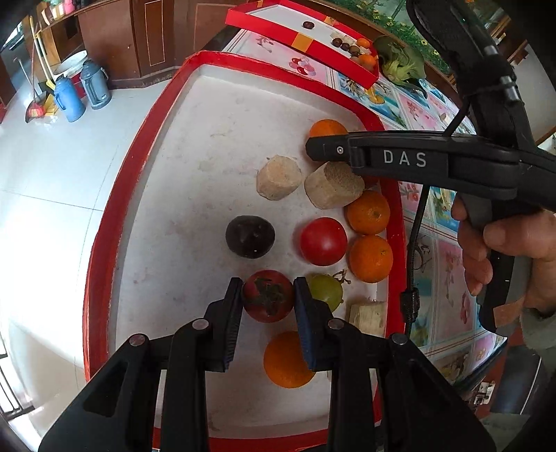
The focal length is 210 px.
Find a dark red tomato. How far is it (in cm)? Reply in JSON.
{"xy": [266, 296], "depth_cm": 10.4}
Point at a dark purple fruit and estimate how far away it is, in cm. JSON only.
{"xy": [250, 236], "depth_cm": 11.6}
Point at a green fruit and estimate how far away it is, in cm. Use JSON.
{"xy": [326, 290], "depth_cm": 12.2}
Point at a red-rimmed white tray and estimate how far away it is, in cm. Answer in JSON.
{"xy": [104, 222], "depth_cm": 8.8}
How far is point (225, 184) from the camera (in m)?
0.143
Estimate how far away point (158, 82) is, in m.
1.068
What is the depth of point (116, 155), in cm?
86.9
